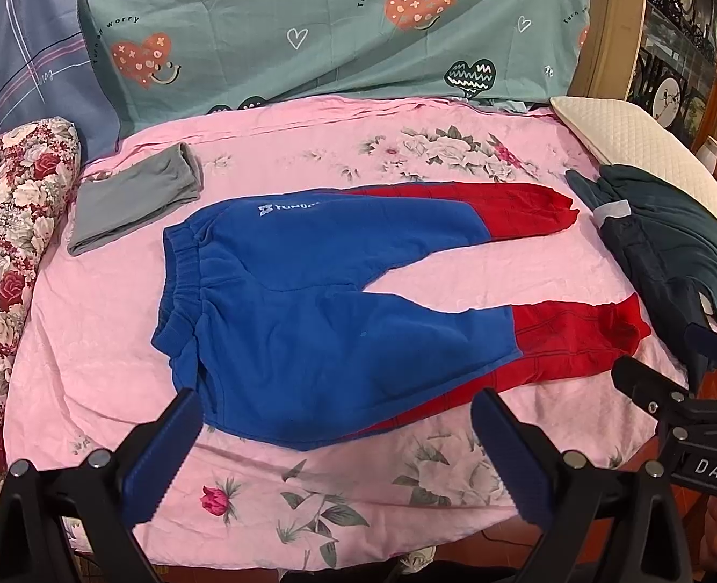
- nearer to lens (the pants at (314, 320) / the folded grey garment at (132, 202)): the pants
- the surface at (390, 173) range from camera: 51cm
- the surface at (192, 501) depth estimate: 22cm
